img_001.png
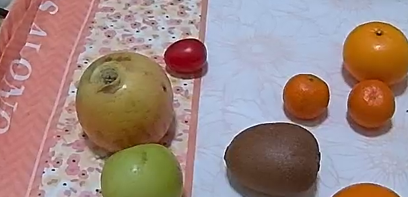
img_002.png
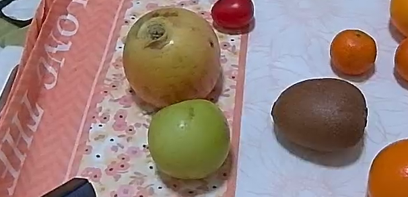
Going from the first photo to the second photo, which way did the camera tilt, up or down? down
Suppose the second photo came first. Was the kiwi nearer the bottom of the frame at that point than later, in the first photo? no
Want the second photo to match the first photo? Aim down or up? up
